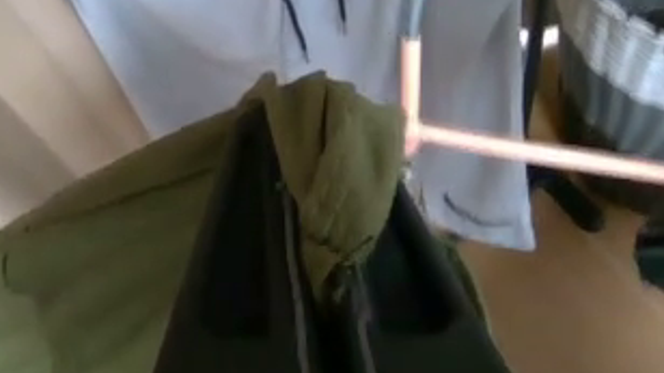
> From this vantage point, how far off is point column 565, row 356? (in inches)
Close to 47.0 inches.
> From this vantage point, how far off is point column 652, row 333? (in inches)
Close to 46.9 inches.
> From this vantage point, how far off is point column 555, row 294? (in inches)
Close to 48.7 inches.
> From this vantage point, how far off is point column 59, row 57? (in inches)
Close to 29.1 inches.
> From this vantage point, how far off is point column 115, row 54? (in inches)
Close to 29.2 inches.
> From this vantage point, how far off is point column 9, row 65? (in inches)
Close to 31.6 inches.
